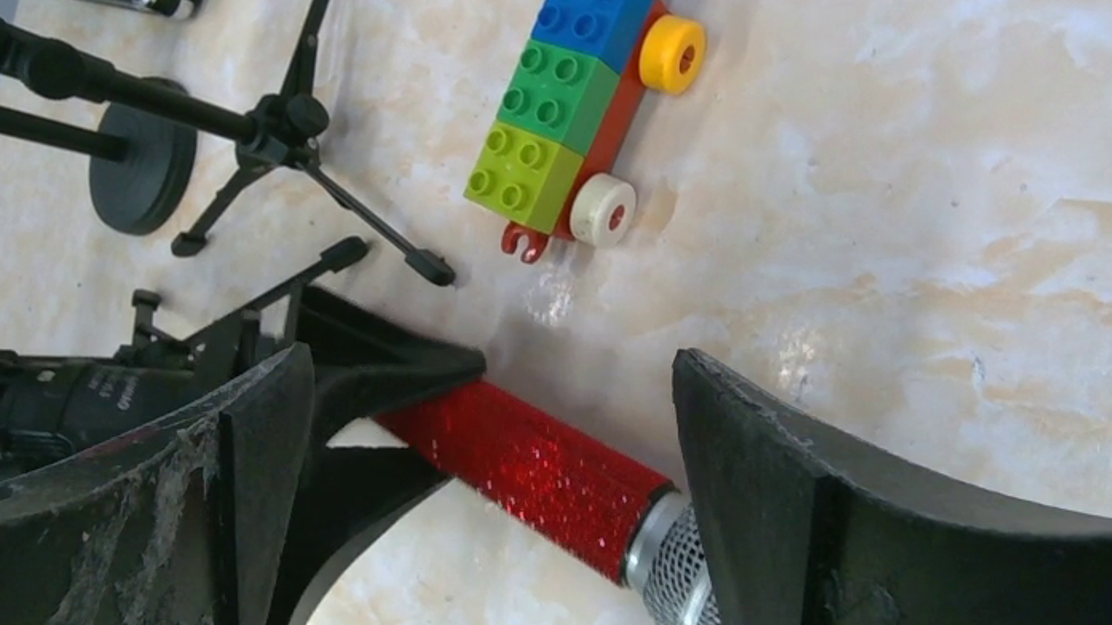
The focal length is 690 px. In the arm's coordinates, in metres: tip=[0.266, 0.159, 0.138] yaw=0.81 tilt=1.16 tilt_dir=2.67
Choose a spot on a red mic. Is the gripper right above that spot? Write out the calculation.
Red mic: at (563, 483)
Spot straight below the gripper: (687, 383)
Offset right in the image ~ -0.031 m
Offset up in the image ~ -0.034 m
Image right, in the arm's axes = (cos(yaw), sin(yaw)) = (cos(0.81), sin(0.81)) = (0.689, 0.724)
Image up, in the arm's axes = (-sin(yaw), cos(yaw)) = (-0.724, 0.689)
Move = offset right * image right + offset up * image up = -0.031 * (0.689, 0.724) + (-0.034) * (-0.724, 0.689) = (0.003, -0.046) m
Target = tip + move = (0.266, 0.159) + (0.003, -0.046) = (0.269, 0.113) m
Length of the move = sqrt(0.003**2 + (-0.046)**2) = 0.046 m
Lined up (within 0.02 m)? 0.046 >= 0.02, so no
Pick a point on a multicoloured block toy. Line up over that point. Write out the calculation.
Multicoloured block toy: at (611, 47)
Spot straight below the gripper: (687, 383)
Offset right in the image ~ -0.004 m
Offset up in the image ~ 0.115 m
Image right, in the arm's axes = (cos(yaw), sin(yaw)) = (cos(0.81), sin(0.81)) = (0.689, 0.724)
Image up, in the arm's axes = (-sin(yaw), cos(yaw)) = (-0.724, 0.689)
Move = offset right * image right + offset up * image up = -0.004 * (0.689, 0.724) + 0.115 * (-0.724, 0.689) = (-0.086, 0.076) m
Target = tip + move = (0.266, 0.159) + (-0.086, 0.076) = (0.180, 0.235) m
Length of the move = sqrt((-0.086)**2 + 0.076**2) = 0.115 m
Lined up before moving (within 0.02 m)? 0.115 >= 0.02, so no
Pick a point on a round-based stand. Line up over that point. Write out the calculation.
Round-based stand: at (136, 185)
Spot straight below the gripper: (687, 383)
Offset right in the image ~ -0.355 m
Offset up in the image ~ 0.134 m
Image right, in the arm's axes = (cos(yaw), sin(yaw)) = (cos(0.81), sin(0.81)) = (0.689, 0.724)
Image up, in the arm's axes = (-sin(yaw), cos(yaw)) = (-0.724, 0.689)
Move = offset right * image right + offset up * image up = -0.355 * (0.689, 0.724) + 0.134 * (-0.724, 0.689) = (-0.342, -0.165) m
Target = tip + move = (0.266, 0.159) + (-0.342, -0.165) = (-0.076, -0.006) m
Length of the move = sqrt((-0.342)**2 + (-0.165)**2) = 0.380 m
Lined up before moving (within 0.02 m)? 0.380 >= 0.02, so no
